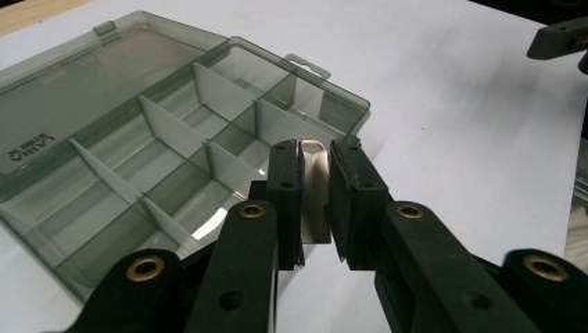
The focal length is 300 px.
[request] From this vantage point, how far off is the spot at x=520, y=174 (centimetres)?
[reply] 24 centimetres from the camera.
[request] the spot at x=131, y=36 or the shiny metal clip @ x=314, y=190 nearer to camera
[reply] The shiny metal clip @ x=314, y=190 is in front.
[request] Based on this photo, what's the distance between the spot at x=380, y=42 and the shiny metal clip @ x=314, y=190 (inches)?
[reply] approx 12 inches
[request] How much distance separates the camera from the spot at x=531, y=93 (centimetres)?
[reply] Maybe 31 centimetres.
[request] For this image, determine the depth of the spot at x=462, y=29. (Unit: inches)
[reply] Its depth is about 15 inches.
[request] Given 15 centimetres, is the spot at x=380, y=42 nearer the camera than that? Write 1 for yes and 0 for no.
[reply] 0
